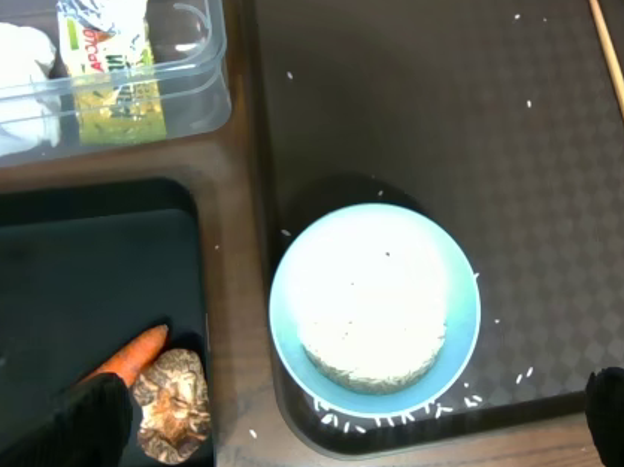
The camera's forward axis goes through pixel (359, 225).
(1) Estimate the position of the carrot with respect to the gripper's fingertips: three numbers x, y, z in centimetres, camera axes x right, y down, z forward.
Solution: (-13.0, 4.3, 18.6)
